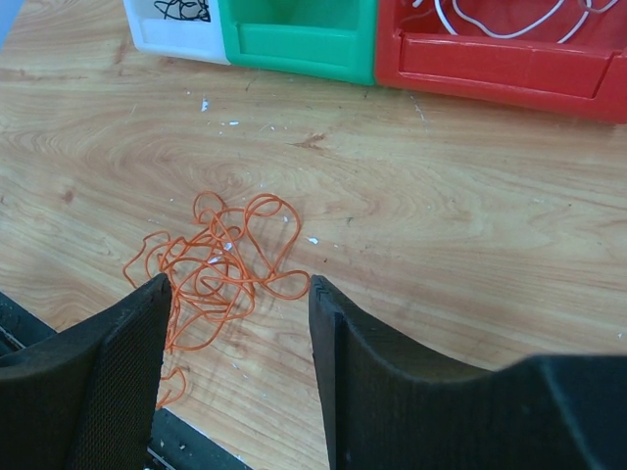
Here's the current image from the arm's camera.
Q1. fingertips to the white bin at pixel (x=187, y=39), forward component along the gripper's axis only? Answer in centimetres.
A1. That'd be 25.2 centimetres.

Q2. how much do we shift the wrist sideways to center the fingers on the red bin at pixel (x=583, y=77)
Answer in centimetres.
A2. Best guess: 14.6 centimetres to the right.

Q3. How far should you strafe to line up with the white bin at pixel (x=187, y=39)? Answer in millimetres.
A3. Roughly 51 millimetres to the left for the white bin at pixel (x=187, y=39).

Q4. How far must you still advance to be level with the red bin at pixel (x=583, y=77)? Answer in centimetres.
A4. Estimated 8.6 centimetres.

